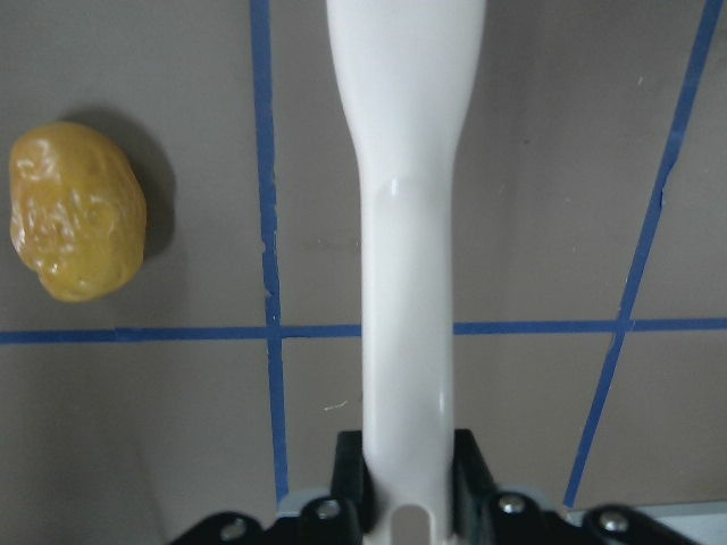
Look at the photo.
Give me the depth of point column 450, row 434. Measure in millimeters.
137
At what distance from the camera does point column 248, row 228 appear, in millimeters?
322
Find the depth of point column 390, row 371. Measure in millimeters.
133
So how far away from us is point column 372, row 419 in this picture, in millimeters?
135
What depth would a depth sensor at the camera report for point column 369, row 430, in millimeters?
136
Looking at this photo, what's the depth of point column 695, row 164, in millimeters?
327
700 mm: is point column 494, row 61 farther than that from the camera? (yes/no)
no
